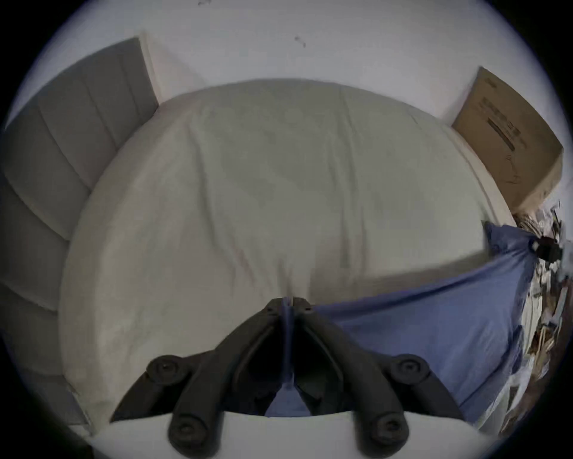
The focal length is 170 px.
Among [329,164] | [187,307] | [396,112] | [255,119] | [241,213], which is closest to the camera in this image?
[187,307]

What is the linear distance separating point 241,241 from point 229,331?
0.09 metres

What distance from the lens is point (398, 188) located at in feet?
0.72

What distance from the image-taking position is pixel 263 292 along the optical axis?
0.15m

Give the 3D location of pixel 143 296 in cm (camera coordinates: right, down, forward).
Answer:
(-16.6, 7.6, 14.0)

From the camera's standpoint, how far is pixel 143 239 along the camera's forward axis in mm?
171

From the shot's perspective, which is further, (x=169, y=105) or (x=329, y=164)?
(x=169, y=105)

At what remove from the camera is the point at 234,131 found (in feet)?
0.89

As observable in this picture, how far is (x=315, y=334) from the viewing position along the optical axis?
69 mm

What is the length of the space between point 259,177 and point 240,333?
18.8cm

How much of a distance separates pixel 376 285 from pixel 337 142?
23.6cm

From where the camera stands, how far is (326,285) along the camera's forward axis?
0.16 meters

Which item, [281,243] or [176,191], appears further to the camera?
[176,191]

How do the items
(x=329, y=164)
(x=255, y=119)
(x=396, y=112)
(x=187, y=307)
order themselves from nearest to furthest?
(x=187, y=307), (x=329, y=164), (x=255, y=119), (x=396, y=112)

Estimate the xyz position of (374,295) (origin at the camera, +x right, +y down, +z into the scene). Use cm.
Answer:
(9.0, 6.6, 15.1)

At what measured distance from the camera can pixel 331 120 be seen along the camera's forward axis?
0.985ft

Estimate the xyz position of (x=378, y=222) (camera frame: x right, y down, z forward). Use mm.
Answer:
(113, -10, 190)

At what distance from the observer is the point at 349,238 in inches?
7.06

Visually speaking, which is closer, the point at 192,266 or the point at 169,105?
the point at 192,266

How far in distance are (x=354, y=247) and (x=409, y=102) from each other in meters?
0.85

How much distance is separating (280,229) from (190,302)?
123 millimetres

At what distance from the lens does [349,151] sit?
0.25 meters

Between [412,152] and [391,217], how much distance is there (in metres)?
0.22
